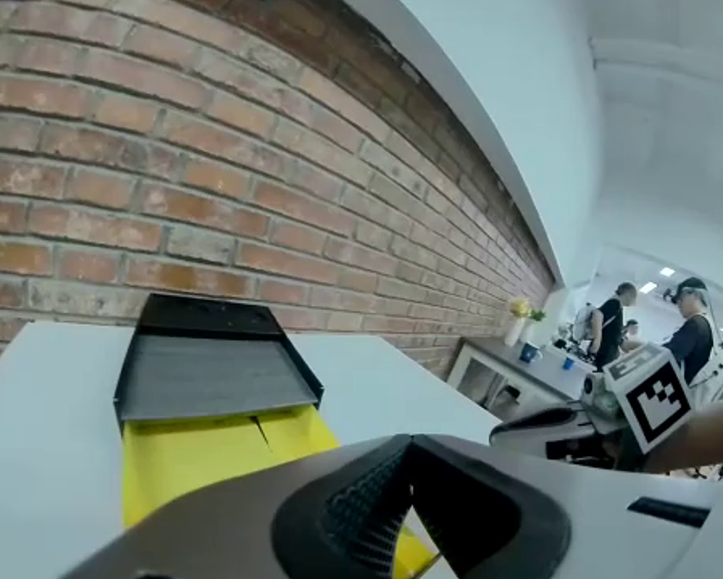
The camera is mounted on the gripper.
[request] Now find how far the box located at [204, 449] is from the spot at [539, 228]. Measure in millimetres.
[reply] Straight line: 1433 millimetres.
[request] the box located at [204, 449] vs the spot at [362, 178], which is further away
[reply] It would be the spot at [362, 178].
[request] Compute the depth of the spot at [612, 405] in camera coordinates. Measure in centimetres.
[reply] Maybe 12.8 centimetres.
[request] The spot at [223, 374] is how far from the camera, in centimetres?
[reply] Maybe 25.2 centimetres.
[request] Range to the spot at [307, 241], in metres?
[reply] The depth is 0.517 metres.
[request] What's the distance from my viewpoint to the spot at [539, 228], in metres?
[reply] Estimated at 1.034 metres.
